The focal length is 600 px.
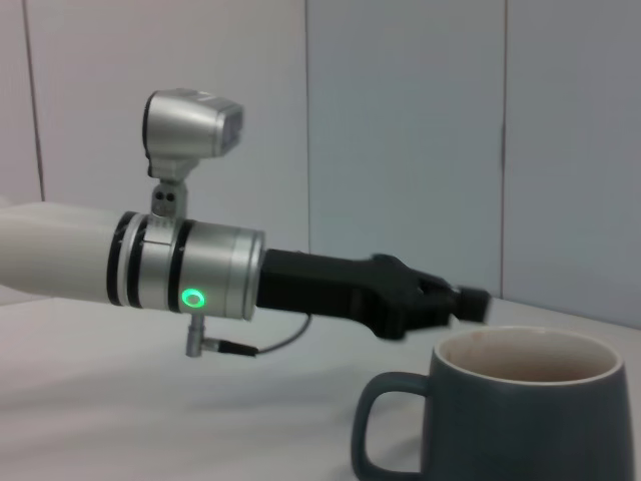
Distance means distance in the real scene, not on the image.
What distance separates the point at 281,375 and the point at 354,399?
7.8 cm

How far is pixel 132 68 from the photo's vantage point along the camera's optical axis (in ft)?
2.625

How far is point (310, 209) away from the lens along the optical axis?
1.012 metres

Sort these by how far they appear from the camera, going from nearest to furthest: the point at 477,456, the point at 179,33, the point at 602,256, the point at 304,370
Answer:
1. the point at 477,456
2. the point at 304,370
3. the point at 602,256
4. the point at 179,33

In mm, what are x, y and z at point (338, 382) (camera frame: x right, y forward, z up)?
(8, 479, -111)

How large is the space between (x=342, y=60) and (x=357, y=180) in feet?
0.581

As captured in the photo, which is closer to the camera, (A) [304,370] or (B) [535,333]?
(B) [535,333]

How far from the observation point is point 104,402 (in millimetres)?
454

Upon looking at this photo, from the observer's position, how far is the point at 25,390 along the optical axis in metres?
0.481

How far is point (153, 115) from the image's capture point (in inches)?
13.16

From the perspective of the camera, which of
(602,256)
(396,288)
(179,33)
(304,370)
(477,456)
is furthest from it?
(179,33)

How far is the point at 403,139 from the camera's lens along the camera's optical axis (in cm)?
82.0

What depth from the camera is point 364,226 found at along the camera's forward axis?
35.82 inches

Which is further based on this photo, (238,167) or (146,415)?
(238,167)

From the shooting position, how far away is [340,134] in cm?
92.1

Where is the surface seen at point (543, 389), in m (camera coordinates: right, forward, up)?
(0.085, 0.240, -0.058)

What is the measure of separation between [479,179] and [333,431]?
428 mm

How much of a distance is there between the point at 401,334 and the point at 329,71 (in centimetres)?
63.0

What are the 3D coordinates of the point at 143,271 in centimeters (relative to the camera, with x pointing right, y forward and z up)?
(-10.8, 35.8, -1.7)

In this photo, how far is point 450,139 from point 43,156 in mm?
505

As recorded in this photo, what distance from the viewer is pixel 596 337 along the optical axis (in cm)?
57.9

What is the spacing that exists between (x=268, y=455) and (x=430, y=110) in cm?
53.2

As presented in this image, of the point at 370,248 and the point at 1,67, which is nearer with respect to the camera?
the point at 1,67
